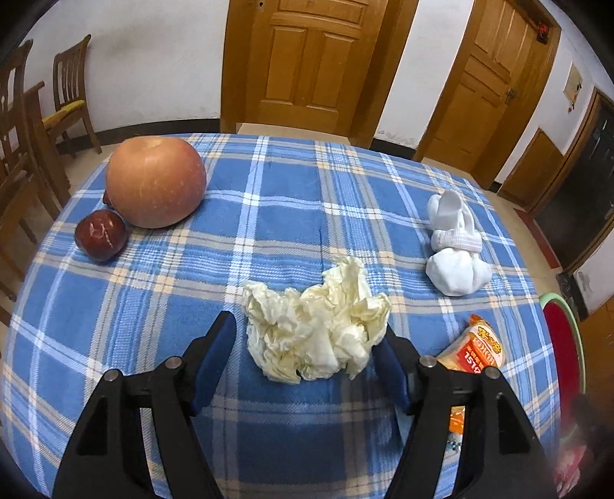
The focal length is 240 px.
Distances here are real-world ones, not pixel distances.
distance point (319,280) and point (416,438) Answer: 4.4 inches.
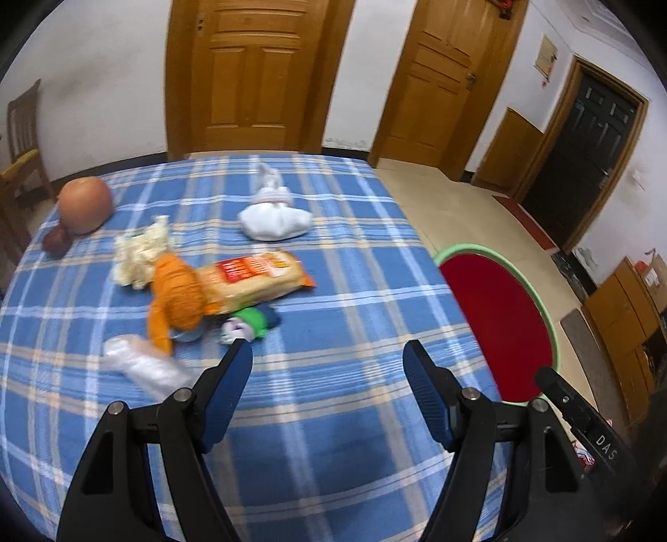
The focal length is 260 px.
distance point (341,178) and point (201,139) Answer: 61.3 inches.
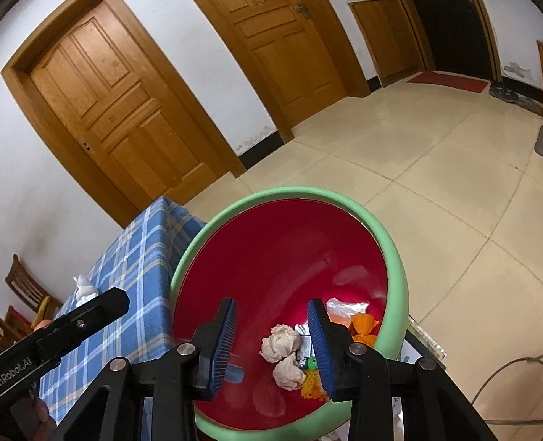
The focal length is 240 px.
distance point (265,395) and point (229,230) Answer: 9.0 inches.
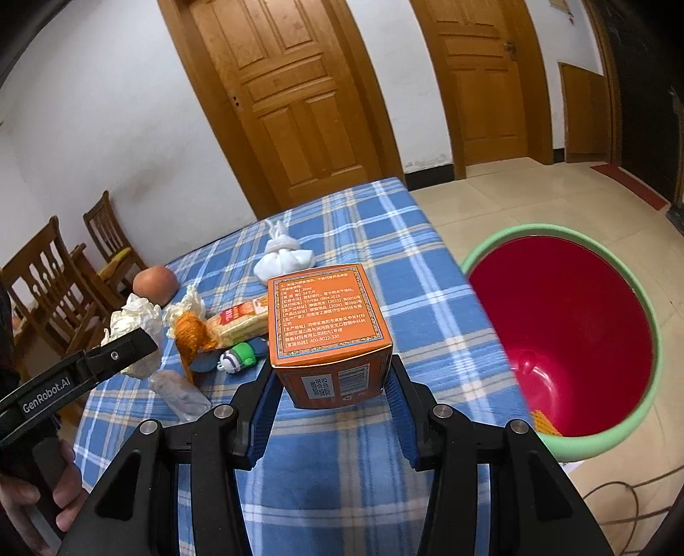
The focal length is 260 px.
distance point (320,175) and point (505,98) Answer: 61.0 inches.
